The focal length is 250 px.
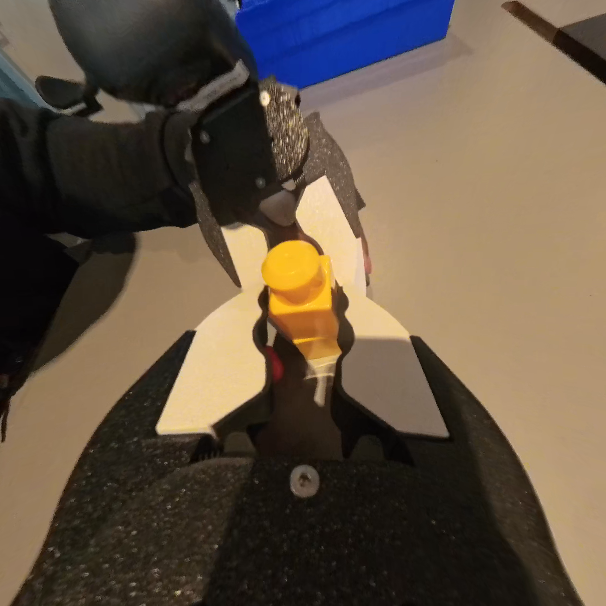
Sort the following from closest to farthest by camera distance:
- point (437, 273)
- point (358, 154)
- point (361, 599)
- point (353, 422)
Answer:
1. point (361, 599)
2. point (353, 422)
3. point (437, 273)
4. point (358, 154)

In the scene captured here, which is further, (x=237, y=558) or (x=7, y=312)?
(x=7, y=312)

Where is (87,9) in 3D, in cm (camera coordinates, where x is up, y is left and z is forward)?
(7.4, 5.5, 6.4)

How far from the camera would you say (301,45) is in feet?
1.124

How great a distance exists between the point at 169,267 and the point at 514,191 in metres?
0.328

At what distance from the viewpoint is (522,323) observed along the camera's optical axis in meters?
0.162

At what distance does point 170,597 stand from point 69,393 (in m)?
0.268

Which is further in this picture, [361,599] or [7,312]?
[7,312]

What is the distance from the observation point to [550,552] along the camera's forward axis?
44 mm

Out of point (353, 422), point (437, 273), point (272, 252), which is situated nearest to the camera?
point (353, 422)

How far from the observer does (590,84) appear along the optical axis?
0.246m

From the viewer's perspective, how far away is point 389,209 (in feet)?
0.771

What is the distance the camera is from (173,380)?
72mm

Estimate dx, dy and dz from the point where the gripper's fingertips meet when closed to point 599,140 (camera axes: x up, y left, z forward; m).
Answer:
(0.125, -0.249, 0.070)

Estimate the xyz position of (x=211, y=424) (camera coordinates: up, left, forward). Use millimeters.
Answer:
(-30, 22, 62)

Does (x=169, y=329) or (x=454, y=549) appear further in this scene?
(x=169, y=329)

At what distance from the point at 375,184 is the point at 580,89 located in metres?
0.214

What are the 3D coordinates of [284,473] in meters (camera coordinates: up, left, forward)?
(-0.033, 0.004, 0.050)

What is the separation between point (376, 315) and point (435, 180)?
0.676 feet

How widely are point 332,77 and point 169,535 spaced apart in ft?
1.678

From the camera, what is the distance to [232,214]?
0.158 meters

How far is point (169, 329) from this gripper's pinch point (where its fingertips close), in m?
0.153

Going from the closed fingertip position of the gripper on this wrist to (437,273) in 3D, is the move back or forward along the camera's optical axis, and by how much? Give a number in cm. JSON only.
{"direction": "forward", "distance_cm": 5.0}

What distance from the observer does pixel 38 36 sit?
1765mm

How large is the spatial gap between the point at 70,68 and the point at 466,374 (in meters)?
3.243

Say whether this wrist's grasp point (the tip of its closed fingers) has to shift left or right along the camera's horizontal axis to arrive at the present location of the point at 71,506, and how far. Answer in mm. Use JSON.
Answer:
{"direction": "left", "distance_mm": 43}

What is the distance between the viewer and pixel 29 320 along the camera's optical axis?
26.4 cm
